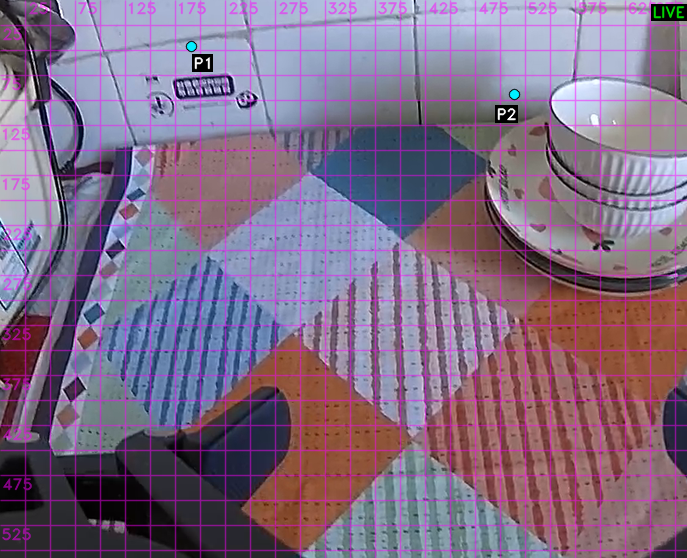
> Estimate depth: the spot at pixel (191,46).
The estimated depth of the spot at pixel (191,46) from the camera is 55.7 centimetres.
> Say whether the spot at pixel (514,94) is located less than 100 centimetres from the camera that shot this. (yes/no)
yes
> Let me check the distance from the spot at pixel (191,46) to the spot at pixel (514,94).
Between the spot at pixel (191,46) and the spot at pixel (514,94), the distance is 31.1 centimetres.
